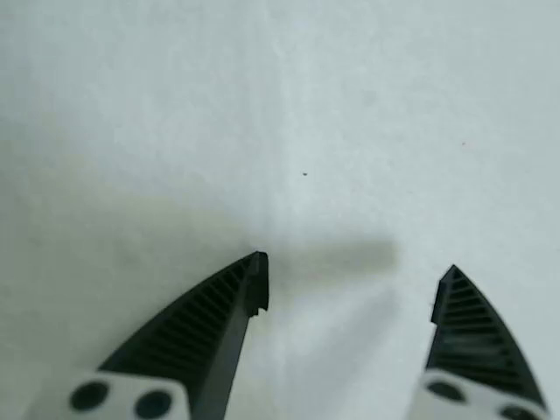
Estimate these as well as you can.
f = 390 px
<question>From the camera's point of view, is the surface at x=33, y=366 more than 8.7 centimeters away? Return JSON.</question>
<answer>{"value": true}</answer>
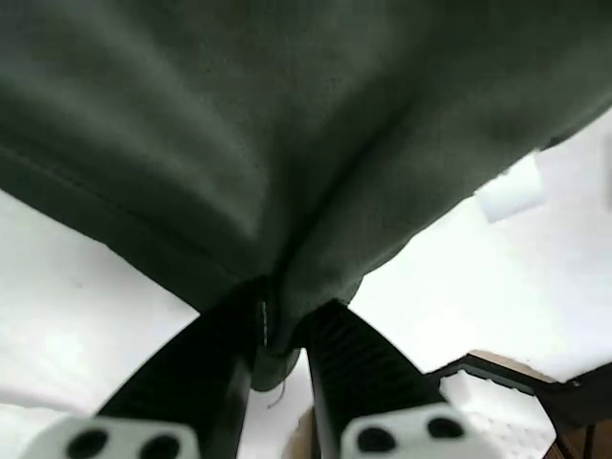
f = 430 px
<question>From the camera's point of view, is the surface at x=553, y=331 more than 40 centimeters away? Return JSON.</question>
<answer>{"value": false}</answer>
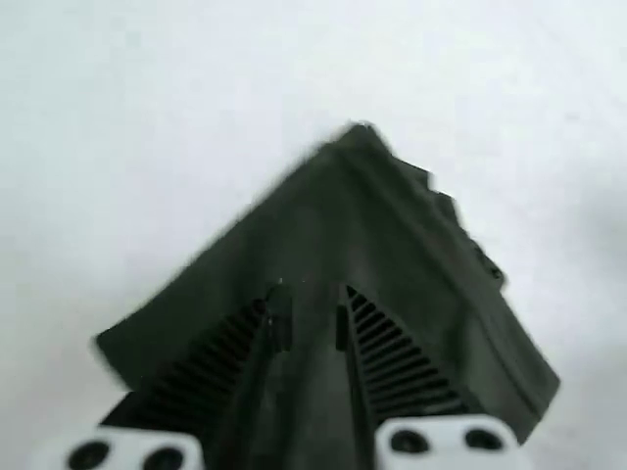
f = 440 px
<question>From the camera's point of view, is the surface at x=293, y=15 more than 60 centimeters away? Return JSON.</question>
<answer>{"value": false}</answer>
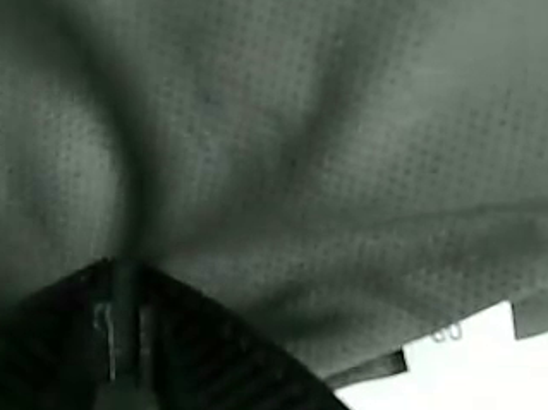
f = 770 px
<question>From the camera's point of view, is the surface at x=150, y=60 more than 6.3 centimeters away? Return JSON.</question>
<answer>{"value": true}</answer>
